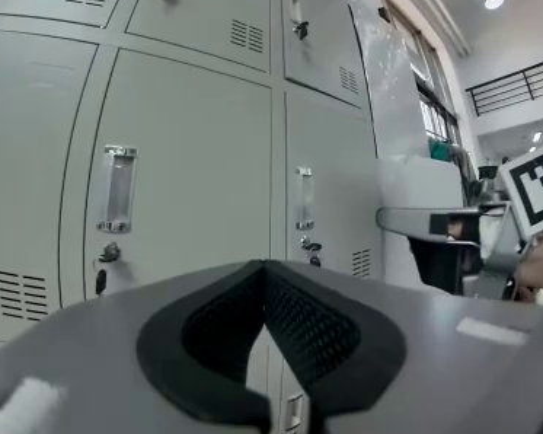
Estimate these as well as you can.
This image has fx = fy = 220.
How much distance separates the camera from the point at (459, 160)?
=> 173.0 centimeters
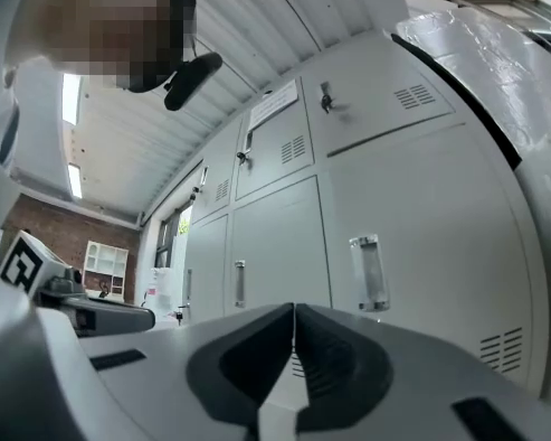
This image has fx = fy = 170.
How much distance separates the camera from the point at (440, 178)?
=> 17.4 centimeters
